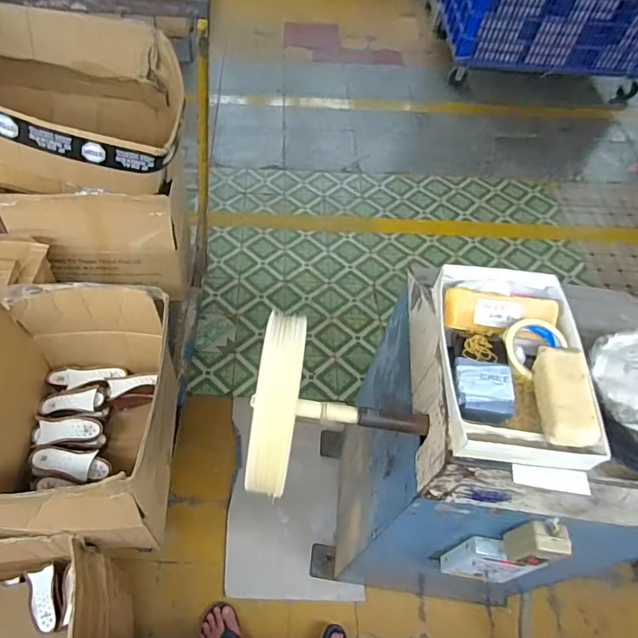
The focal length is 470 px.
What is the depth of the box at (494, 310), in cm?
72.9
